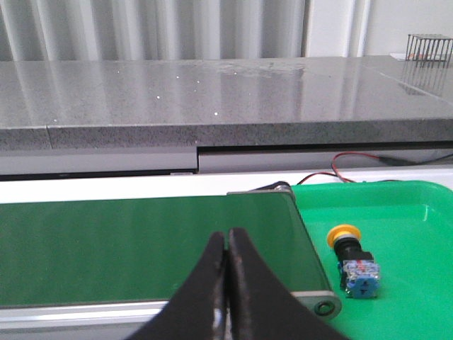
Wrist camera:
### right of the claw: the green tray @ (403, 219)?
yes

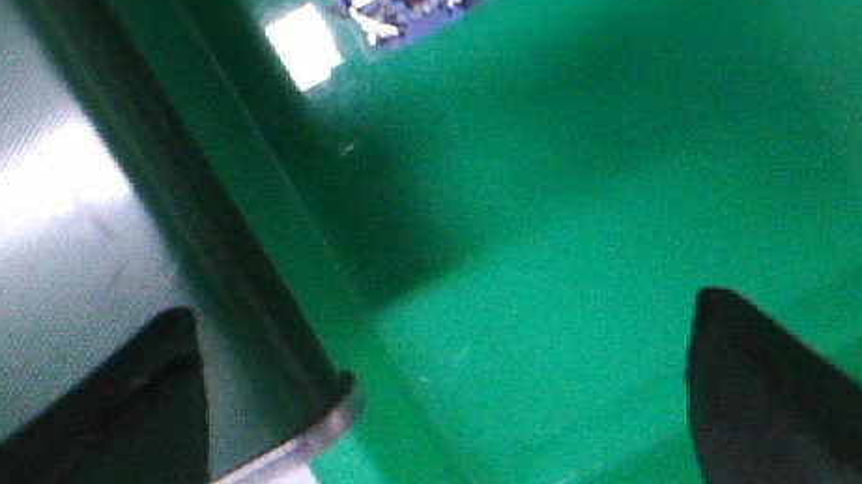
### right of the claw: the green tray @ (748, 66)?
yes

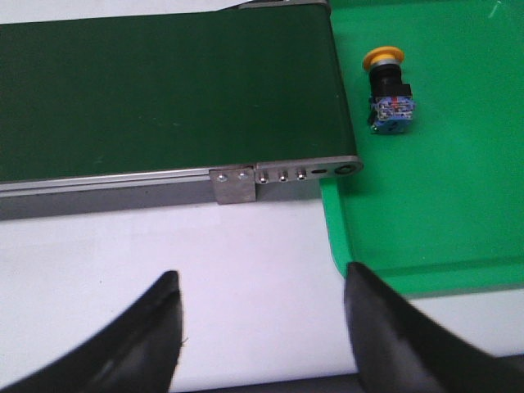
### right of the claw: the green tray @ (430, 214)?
yes

